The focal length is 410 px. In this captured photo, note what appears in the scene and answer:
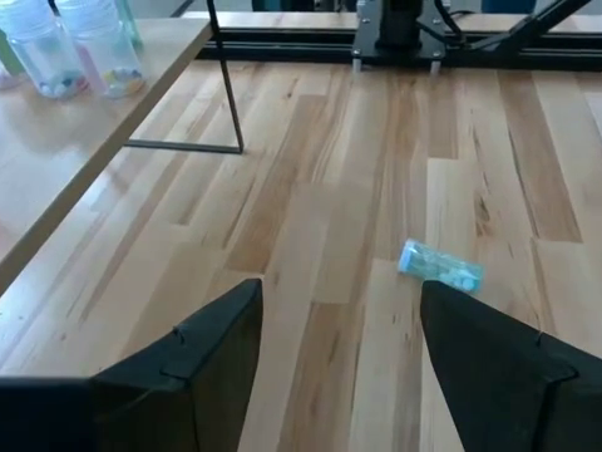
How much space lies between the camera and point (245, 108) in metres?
0.521

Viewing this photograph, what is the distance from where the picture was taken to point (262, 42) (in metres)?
0.616

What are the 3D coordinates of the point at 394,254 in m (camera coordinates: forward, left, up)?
(0.349, -0.081, -0.024)

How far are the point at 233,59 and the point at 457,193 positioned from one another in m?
0.403

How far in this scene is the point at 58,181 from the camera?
0.223 m

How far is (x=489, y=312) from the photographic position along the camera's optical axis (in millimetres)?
85

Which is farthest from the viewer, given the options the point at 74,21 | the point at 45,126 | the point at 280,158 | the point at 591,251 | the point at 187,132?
the point at 187,132

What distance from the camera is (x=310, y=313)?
0.318 m

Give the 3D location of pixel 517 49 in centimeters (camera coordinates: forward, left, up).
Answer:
(51.4, -28.0, 22.8)

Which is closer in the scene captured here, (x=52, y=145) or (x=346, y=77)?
(x=52, y=145)

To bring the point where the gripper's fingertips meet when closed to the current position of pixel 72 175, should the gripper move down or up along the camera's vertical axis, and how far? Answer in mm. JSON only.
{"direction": "up", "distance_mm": 48}

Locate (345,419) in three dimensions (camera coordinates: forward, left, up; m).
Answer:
(0.263, -0.029, -0.127)

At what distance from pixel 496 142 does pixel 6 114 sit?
439 millimetres

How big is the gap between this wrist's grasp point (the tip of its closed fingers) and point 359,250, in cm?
24.8

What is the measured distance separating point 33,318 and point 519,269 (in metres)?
0.402

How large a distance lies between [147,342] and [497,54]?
53.3 cm

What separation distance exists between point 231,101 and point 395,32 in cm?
27.0

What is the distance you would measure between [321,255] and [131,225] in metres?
0.190

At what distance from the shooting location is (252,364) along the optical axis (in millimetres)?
93

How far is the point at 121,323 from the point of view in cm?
32.7

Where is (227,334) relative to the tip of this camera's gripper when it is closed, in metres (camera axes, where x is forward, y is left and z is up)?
(-0.036, 0.026, 0.001)

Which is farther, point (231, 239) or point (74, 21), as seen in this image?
point (231, 239)

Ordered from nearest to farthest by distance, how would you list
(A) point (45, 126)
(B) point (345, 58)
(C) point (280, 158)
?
(A) point (45, 126) < (C) point (280, 158) < (B) point (345, 58)

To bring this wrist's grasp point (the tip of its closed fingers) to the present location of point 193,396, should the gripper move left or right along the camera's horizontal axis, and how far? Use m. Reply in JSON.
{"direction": "left", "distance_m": 0.028}

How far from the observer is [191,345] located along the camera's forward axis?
0.224 feet

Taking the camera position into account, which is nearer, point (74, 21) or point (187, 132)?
point (74, 21)

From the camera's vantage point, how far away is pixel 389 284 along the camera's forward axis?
32.9 cm
